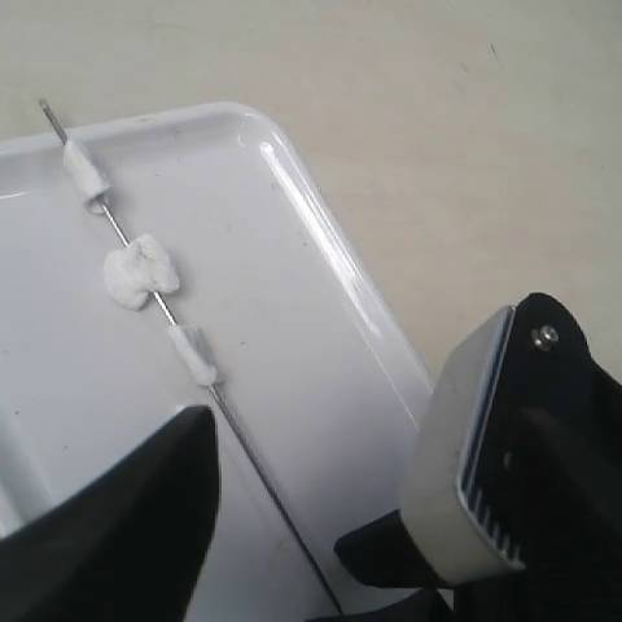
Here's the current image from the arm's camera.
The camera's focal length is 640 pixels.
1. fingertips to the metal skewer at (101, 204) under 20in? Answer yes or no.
Yes.
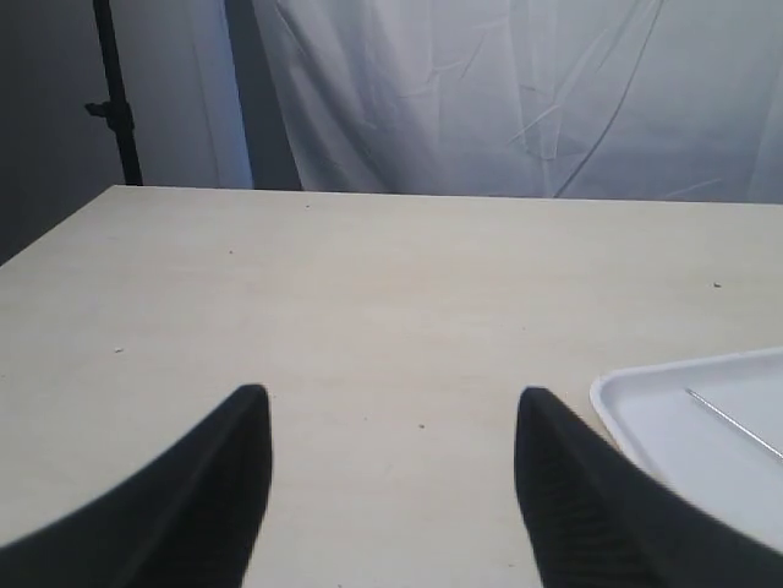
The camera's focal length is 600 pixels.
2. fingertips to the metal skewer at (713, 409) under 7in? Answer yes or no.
No.
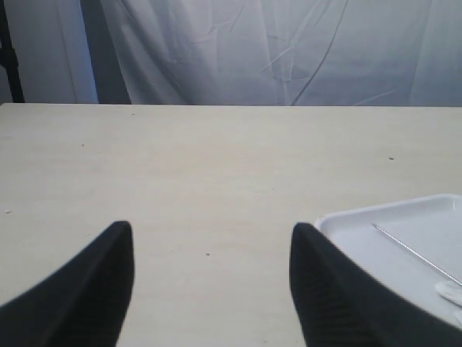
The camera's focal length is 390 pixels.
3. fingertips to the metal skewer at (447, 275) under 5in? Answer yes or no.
No.
